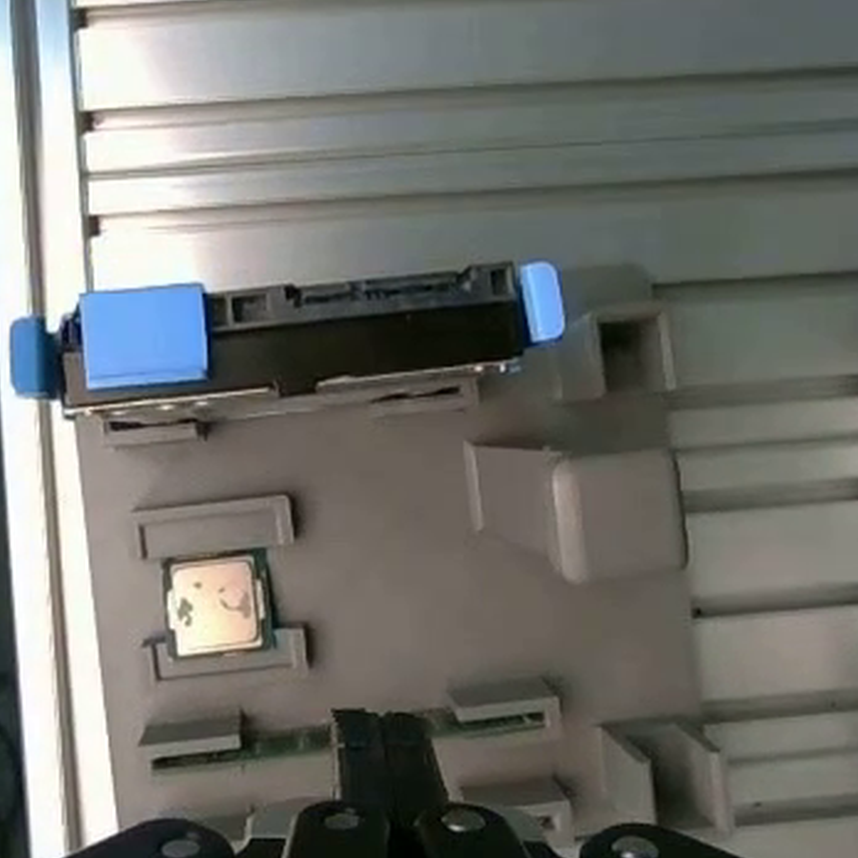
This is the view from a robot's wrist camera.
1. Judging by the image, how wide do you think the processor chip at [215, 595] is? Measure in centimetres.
I'd estimate 3.4 cm.
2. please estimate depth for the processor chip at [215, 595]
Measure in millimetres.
It's roughly 346 mm from the lens.
